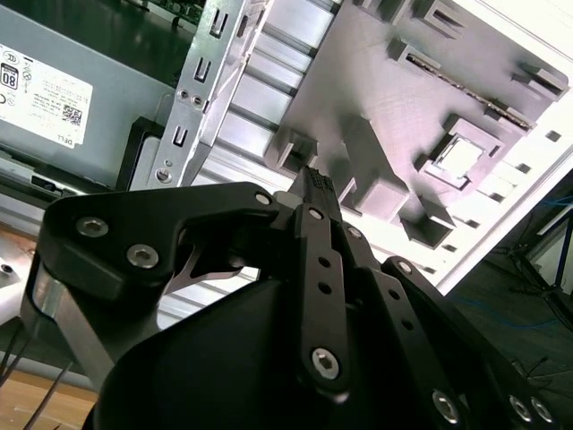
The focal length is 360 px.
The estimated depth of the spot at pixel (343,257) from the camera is 117 mm.
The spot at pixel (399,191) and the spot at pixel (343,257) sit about 129 mm from each other.
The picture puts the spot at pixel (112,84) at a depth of 188 mm.
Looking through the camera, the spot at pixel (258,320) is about 77 mm away.
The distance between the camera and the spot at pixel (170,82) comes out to 192 mm.
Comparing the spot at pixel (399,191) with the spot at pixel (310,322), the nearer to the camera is the spot at pixel (310,322).
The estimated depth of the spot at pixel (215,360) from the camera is 63 mm.
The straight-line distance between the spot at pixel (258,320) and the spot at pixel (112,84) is 169 mm.
